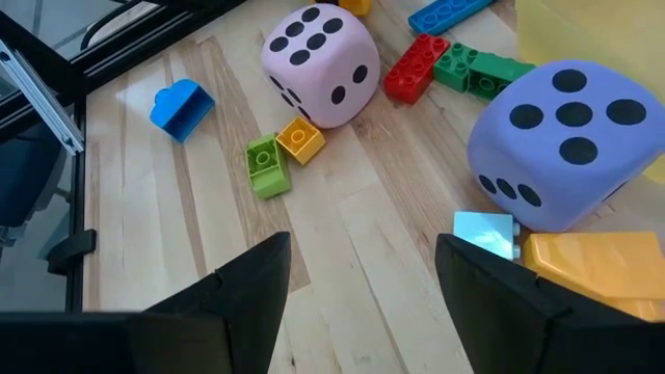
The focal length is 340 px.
Suppose the purple die near (566, 138) leans over sideways onto the yellow block near (301, 139). Which side of the purple die near (566, 138) should be propped, right or left, camera's view?
left
In a depth visualization where nearer surfaces are drawn brighter, which would appear brighter, the pink die near (319, 55) or the purple die near (566, 138)?
the purple die
Suppose a cable pulls the purple die near (566, 138) and the yellow block near (301, 139) toward the lens at the same speed. Does the purple die near (566, 138) arrive first?
yes
Shove the pink die near (319, 55) toward the purple die near (566, 138): does it go right or left in this picture?
right
Which of the yellow block near (301, 139) or the blue block near (183, 103) does not have the other one to its left, from the camera's view?
the blue block
If the blue block near (183, 103) and the pink die near (319, 55) swapped places, on which side of the pink die near (319, 55) would the blue block near (183, 103) then be in the image, left or right?
right
